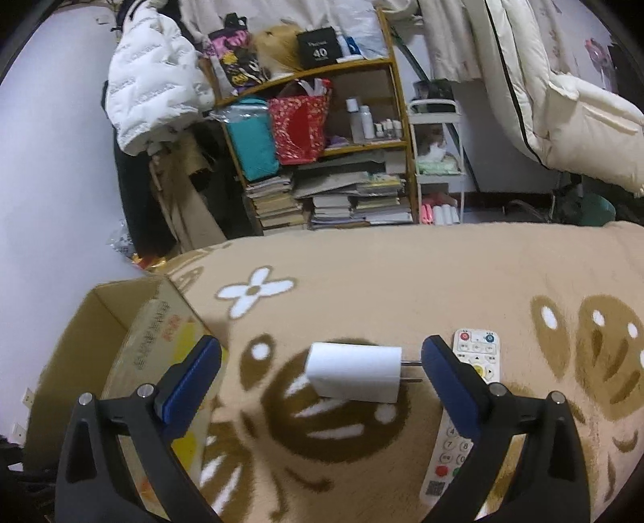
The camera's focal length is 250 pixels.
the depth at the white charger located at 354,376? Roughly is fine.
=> 147 mm
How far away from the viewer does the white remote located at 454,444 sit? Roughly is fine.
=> 113 mm
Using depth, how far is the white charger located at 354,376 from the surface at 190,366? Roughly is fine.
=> 103 mm
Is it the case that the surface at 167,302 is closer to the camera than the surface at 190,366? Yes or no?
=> No
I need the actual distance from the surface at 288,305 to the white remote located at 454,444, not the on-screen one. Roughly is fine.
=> 212 mm
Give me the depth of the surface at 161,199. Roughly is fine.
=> 829 mm
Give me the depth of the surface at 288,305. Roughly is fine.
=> 270 mm
